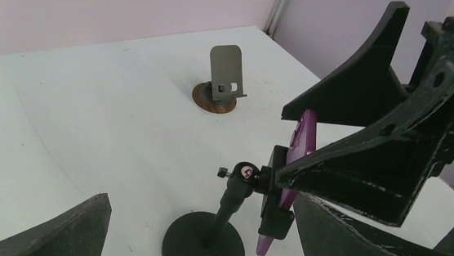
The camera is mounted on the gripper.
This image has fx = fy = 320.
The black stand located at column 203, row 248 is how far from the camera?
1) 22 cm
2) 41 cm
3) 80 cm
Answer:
2)
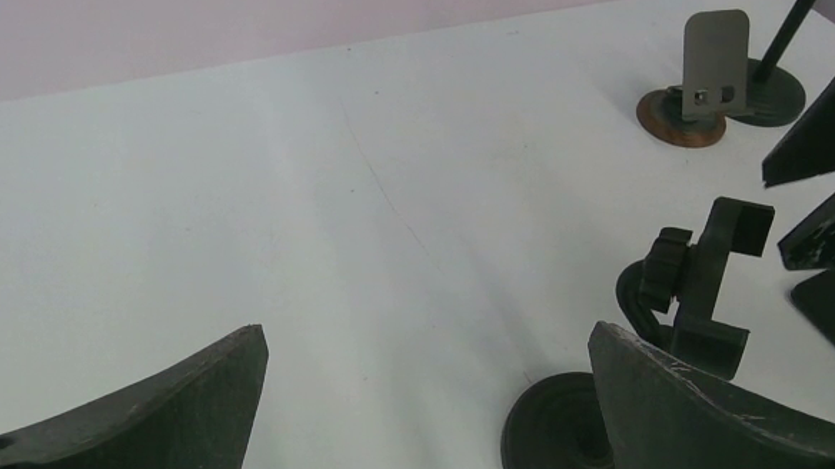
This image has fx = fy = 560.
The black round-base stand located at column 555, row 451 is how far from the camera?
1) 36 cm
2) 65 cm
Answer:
1)
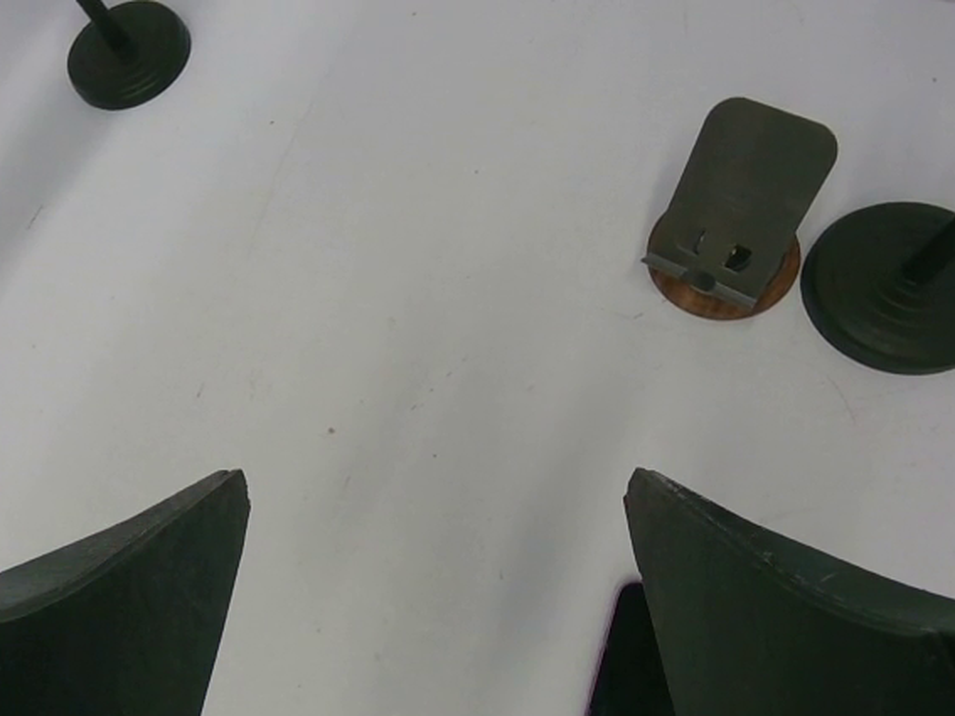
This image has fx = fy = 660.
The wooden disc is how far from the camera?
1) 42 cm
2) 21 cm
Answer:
1)
